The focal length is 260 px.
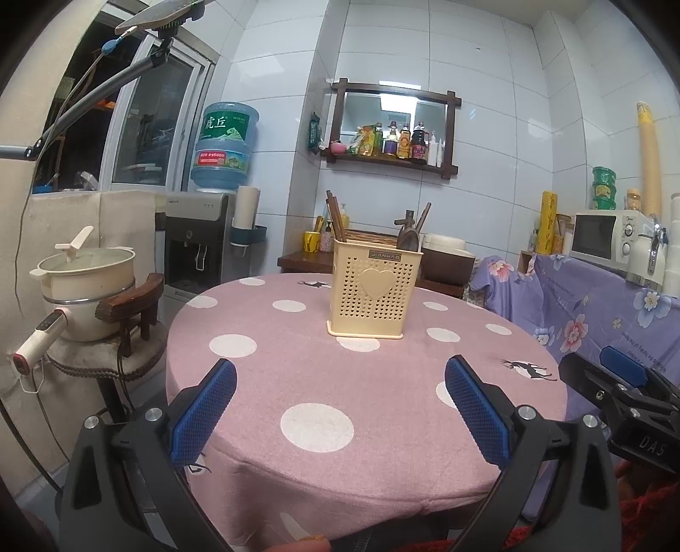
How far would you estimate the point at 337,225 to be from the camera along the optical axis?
44.0 cm

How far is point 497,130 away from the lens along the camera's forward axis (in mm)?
1170

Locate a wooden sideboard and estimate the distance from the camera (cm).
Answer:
(309,263), 108.5 cm

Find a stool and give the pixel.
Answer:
(106, 358)

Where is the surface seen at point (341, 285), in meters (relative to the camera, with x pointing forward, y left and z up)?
(0.409, -0.002, -0.002)

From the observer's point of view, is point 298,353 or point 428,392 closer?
point 428,392

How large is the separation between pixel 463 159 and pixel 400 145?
389 mm

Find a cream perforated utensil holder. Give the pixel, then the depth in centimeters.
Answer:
[374,293], 41.8 centimeters

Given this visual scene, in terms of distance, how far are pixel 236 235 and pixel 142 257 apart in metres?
0.438

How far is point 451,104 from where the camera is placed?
45.65 inches

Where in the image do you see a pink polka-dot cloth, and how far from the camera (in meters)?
(340,374), 0.322 meters

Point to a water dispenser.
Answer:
(200,238)

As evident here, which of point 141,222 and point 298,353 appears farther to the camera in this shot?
point 141,222

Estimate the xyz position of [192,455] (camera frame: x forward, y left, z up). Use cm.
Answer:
(6.1, 4.8, -5.6)

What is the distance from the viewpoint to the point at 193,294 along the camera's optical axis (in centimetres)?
95.9

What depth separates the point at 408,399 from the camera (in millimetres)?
281

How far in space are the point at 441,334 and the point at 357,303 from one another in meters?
0.199

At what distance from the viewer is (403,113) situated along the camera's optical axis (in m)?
1.271

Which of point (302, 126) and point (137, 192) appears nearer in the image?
point (137, 192)

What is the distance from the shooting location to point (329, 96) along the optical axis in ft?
4.198

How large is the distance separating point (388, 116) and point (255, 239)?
106.4 centimetres

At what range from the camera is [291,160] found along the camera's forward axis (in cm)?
105.9
